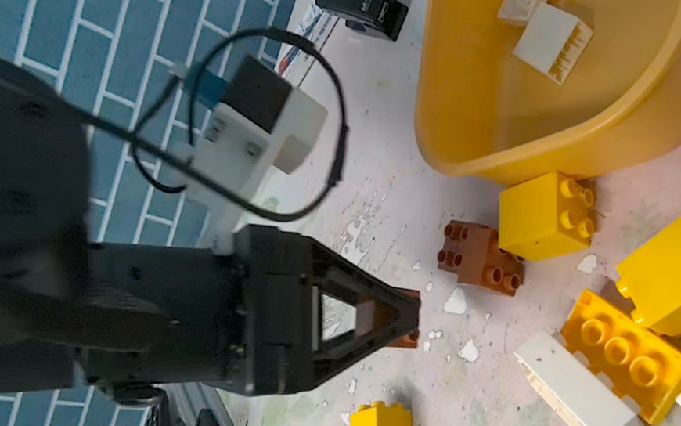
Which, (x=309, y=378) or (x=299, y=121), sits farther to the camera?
(x=299, y=121)

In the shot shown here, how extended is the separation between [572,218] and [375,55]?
317 mm

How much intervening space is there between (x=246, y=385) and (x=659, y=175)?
215 mm

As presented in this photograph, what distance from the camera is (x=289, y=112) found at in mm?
255

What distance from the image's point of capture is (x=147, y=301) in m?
0.205

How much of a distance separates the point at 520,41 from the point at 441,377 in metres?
0.205

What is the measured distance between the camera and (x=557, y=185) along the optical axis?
262 millimetres

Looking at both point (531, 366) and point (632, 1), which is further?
point (632, 1)

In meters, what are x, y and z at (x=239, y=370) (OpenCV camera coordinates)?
(-0.039, 0.061, 0.216)

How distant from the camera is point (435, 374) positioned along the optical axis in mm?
341

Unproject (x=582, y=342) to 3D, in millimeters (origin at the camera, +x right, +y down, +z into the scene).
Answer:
(123, 61, 246)

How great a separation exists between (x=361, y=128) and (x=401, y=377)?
0.236 meters

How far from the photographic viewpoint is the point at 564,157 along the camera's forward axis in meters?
0.247

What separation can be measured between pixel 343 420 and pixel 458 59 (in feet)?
0.878

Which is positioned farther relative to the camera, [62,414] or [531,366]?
[62,414]

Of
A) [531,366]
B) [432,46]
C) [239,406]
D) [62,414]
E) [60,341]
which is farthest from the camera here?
[62,414]

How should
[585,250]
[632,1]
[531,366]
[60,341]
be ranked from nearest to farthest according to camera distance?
[60,341] < [531,366] < [585,250] < [632,1]

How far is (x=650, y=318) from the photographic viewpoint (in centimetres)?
20.1

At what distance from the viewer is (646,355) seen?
21.4 centimetres

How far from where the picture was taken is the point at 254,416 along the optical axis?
1.794 ft

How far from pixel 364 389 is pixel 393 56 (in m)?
0.279

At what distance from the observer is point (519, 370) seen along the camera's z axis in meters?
0.285

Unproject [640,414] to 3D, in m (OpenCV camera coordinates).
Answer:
(0.131, 0.082, 0.204)
